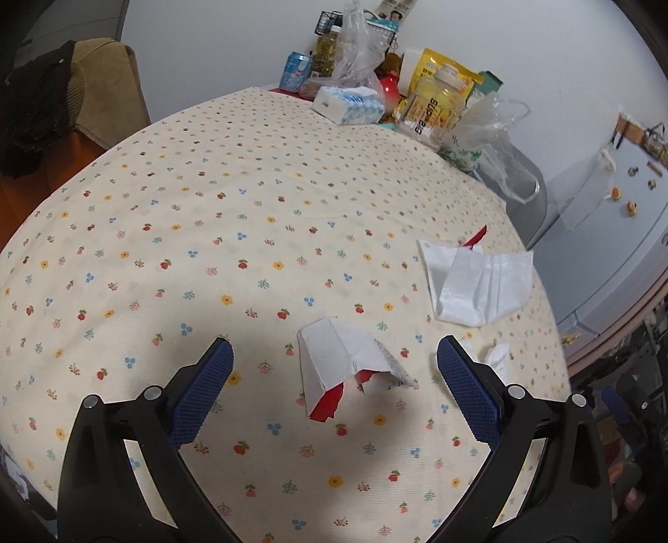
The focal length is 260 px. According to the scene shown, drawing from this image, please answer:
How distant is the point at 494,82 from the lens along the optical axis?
24.38 inches

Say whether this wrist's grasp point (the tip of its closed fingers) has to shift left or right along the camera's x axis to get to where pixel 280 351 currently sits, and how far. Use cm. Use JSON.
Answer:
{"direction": "left", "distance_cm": 3.1}

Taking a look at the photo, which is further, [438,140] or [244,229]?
[438,140]

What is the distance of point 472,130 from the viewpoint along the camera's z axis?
1.270 feet

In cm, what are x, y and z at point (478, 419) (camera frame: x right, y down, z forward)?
(5.0, 5.2, 6.7)

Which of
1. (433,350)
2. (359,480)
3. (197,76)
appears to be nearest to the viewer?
(359,480)

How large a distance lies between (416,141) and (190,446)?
2.015ft

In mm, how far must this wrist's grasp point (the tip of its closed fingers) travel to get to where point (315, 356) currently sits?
17

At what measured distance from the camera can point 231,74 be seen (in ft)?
2.673

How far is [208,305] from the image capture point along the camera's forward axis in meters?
0.145

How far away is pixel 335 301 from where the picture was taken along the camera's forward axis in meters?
0.183

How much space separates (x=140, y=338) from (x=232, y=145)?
0.249m

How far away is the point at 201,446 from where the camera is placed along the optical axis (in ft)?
0.306

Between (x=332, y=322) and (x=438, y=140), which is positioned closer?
(x=332, y=322)

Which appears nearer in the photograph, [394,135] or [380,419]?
[380,419]

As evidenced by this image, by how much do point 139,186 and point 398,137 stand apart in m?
0.502

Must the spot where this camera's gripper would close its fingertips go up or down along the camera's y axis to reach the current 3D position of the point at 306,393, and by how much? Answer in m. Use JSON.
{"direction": "down", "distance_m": 0.036}

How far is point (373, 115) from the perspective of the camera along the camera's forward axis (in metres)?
0.491

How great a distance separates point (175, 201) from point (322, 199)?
14.4 centimetres

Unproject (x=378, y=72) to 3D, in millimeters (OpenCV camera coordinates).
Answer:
(149, -643, 657)

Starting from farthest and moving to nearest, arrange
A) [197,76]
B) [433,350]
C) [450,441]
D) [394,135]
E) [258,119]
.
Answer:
[197,76]
[394,135]
[258,119]
[433,350]
[450,441]

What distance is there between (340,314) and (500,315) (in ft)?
0.535

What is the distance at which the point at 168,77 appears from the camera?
0.805 metres

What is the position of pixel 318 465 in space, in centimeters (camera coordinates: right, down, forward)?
(-0.8, 10.6, 10.8)

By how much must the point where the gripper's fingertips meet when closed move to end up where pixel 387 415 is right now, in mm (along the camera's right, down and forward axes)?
(34, 57, 9)

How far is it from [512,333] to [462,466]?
170 mm

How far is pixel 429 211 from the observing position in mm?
331
